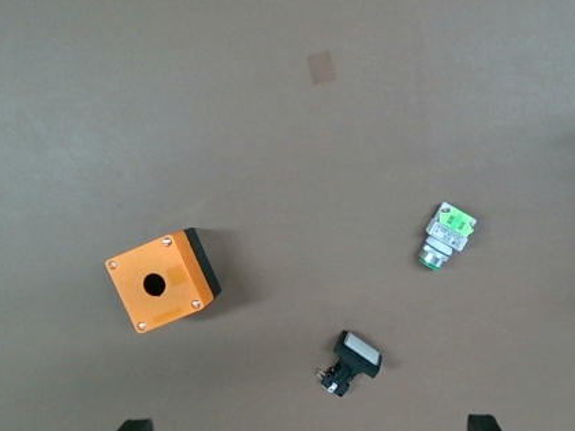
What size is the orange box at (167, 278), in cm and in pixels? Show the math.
True span ≈ 8.8 cm
Opposite edges: (121, 299), (208, 261)
Span in pixels = √((208 − 121)² + (299 − 261)²) = 95 px
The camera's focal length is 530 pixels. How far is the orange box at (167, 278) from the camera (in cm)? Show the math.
Depth = focal length × true span / span in pixels = 530 × 8.8 / 95 = 49.1 cm
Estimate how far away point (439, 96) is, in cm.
52.3
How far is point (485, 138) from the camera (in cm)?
52.7
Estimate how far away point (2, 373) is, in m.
0.575
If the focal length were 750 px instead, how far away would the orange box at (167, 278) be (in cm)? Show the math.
Depth = focal length × true span / span in pixels = 750 × 8.8 / 95 = 69.5 cm
